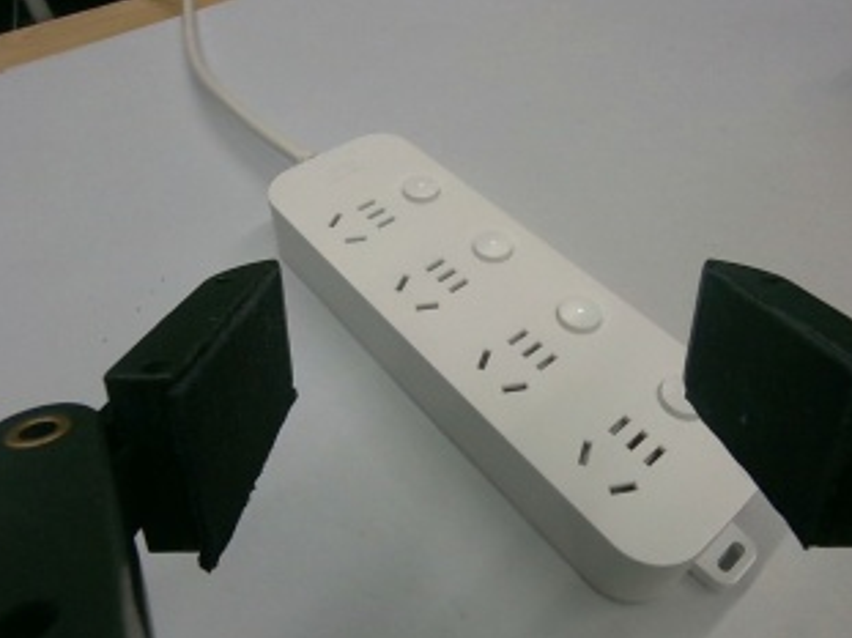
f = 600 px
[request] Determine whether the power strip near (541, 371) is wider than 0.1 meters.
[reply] no
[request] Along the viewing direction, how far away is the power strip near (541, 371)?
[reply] about 18.7 centimeters
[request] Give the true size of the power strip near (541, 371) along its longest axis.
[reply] about 21.7 centimeters
